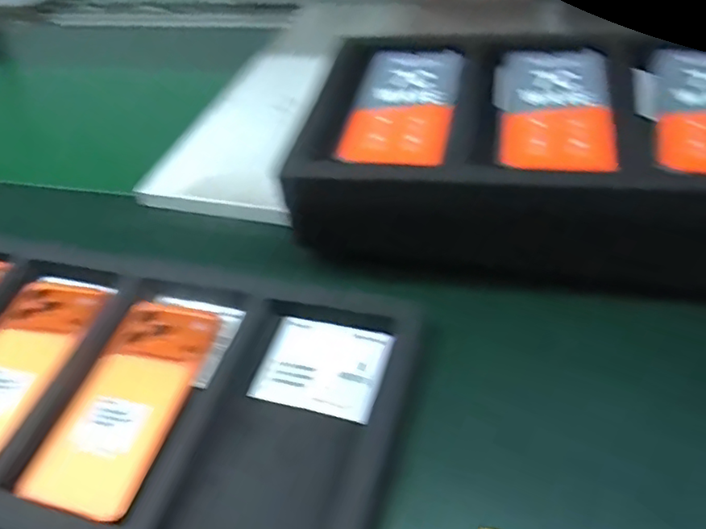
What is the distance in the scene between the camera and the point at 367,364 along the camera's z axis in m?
0.420

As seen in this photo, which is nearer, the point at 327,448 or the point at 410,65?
the point at 327,448

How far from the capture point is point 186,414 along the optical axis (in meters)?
0.400

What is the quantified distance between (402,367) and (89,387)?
0.228 meters

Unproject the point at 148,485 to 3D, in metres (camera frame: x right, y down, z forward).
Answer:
(-0.129, 0.140, 0.373)

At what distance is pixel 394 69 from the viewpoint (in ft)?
1.676

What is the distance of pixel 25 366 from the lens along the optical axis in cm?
45.0

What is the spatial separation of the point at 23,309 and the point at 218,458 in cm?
22.5

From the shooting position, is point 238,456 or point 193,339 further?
point 193,339

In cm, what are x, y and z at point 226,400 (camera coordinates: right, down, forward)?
(-8.8, 9.5, 41.1)

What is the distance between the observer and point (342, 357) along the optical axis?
42.8cm

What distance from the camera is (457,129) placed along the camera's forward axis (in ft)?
1.469

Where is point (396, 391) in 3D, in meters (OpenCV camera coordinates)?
(0.028, 0.083, 0.387)

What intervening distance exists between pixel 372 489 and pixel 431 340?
110 millimetres

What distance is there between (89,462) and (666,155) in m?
0.436

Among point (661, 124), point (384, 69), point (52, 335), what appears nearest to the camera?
point (661, 124)

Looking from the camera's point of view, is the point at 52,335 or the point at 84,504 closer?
the point at 84,504

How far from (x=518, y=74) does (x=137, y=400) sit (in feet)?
1.271

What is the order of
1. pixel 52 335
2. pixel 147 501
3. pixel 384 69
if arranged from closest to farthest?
pixel 147 501 < pixel 52 335 < pixel 384 69

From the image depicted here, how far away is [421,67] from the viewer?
20.17 inches

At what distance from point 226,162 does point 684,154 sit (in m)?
0.425

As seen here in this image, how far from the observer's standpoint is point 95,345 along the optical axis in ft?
1.476

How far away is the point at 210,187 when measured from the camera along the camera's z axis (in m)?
0.607
